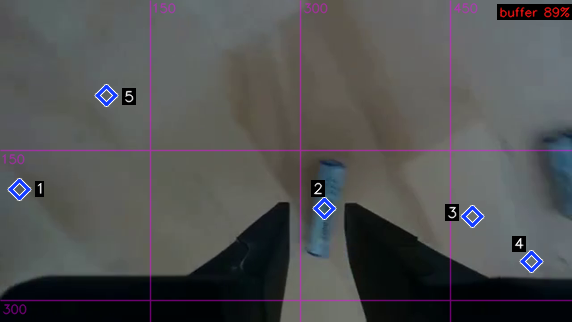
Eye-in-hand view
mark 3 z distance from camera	14.0 centimetres
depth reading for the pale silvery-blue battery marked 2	12.9 centimetres
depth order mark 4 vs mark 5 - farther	Mark 4
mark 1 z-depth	12.3 centimetres
